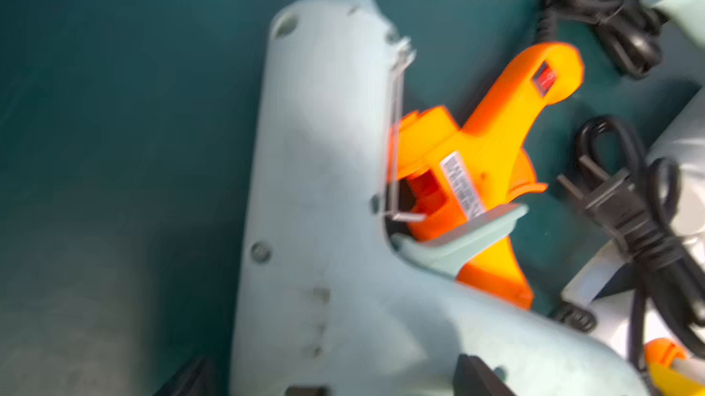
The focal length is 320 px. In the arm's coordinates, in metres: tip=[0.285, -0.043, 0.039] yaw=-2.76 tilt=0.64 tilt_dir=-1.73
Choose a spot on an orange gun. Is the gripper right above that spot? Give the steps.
Orange gun: pixel (482, 147)
Going straight down, the gripper lands at: (339, 353)
Error right in the picture ≈ 0.060 m
Error up in the picture ≈ 0.060 m
Picture right, in the arm's axes = (cos(yaw), sin(yaw)) = (cos(-2.76), sin(-2.76)) = (-0.928, -0.372)
Picture up, in the arm's axes = (-sin(yaw), cos(yaw)) = (0.372, -0.928)
Move = error right · picture right + error up · picture up = 0.060 · (-0.928, -0.372) + 0.060 · (0.372, -0.928) = (-0.033, -0.078) m
New position = tip + move = (0.285, -0.043) + (-0.033, -0.078) = (0.252, -0.121) m
Distance to move = √((-0.033)² + (-0.078)²) = 0.085 m
Lined up (within 0.02 m)? 0.085 ≥ 0.02, so no
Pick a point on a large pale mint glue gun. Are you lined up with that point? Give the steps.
Large pale mint glue gun: pixel (323, 167)
Going straight down, the gripper lands at: (339, 353)
Error right in the picture ≈ -0.008 m
Error up in the picture ≈ 0.051 m
Picture right, in the arm's axes = (cos(yaw), sin(yaw)) = (cos(-2.76), sin(-2.76)) = (-0.928, -0.372)
Picture up, in the arm's axes = (-sin(yaw), cos(yaw)) = (0.372, -0.928)
Move = error right · picture right + error up · picture up = -0.008 · (-0.928, -0.372) + 0.051 · (0.372, -0.928) = (0.026, -0.044) m
New position = tip + move = (0.285, -0.043) + (0.026, -0.044) = (0.311, -0.087) m
Distance to move = √(0.026² + (-0.044)²) = 0.051 m
Lined up (within 0.02 m)? 0.051 ≥ 0.02, so no
